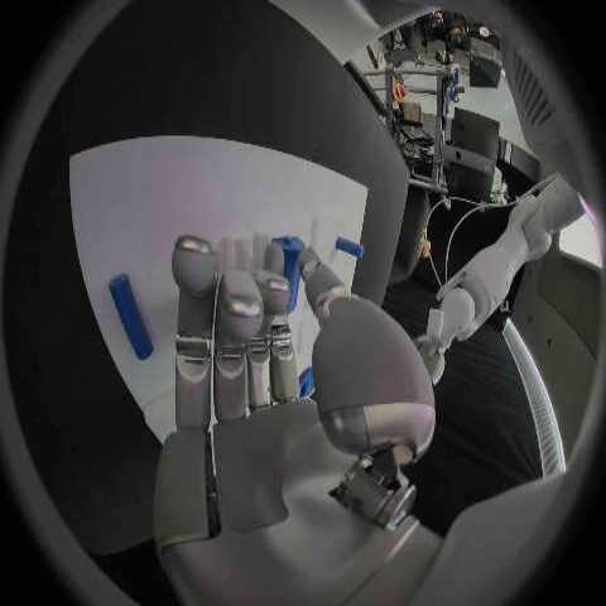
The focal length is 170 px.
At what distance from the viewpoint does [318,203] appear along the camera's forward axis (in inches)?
7.74

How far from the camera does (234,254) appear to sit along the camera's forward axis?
0.464 feet

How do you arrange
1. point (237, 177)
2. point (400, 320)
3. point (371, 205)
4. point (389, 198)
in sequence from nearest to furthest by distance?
point (237, 177)
point (371, 205)
point (389, 198)
point (400, 320)

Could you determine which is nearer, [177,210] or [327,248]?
[177,210]

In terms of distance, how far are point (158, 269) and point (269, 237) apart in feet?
0.34

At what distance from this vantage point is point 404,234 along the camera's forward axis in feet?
3.70

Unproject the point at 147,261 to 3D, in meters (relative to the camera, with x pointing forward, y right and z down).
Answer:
(0.090, -0.106, -0.023)

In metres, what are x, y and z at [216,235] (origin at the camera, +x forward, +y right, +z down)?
(0.124, -0.066, -0.044)

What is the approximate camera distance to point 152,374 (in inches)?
4.41

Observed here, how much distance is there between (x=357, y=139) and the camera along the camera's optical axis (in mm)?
218

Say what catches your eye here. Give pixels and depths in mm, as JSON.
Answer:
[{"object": "board", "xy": [152, 215], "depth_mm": 83}]

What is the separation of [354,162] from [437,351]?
0.35m

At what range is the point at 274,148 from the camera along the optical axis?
13.6 cm

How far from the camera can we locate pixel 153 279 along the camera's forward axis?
97 mm

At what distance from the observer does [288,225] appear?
17.5 cm

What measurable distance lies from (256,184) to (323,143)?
111 millimetres

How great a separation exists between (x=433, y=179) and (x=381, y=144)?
0.95 m
